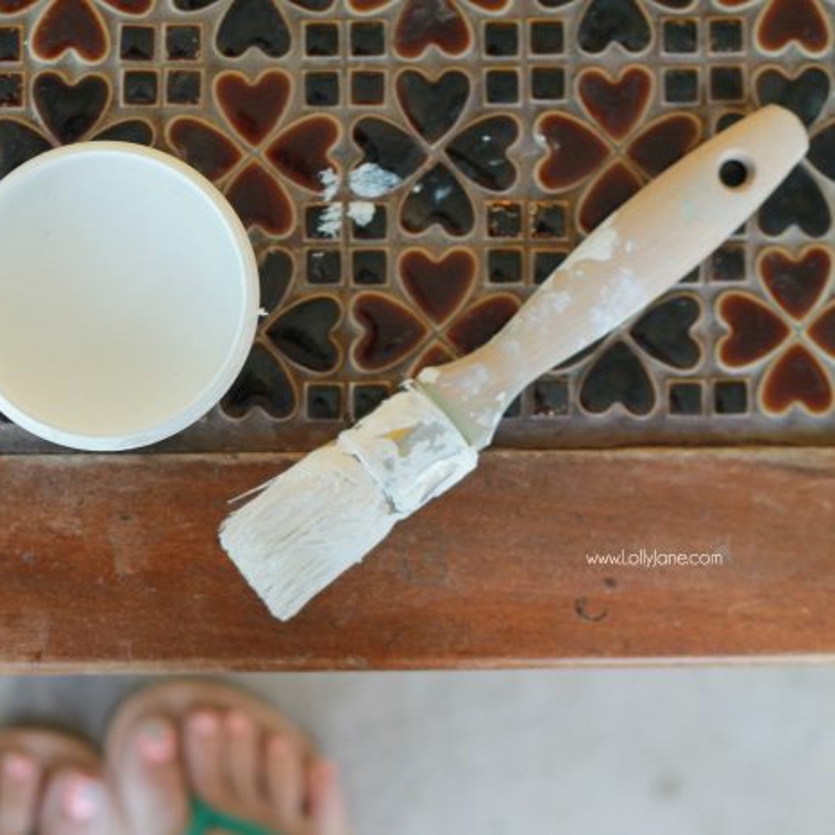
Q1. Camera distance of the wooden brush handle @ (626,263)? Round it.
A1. Maybe 0.45 metres.

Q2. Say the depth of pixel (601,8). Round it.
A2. 0.47 metres or so.

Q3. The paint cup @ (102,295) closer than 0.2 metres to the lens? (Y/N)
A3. N

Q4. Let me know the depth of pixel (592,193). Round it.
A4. It's roughly 0.47 metres from the lens.

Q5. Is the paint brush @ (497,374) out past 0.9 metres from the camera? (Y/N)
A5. N

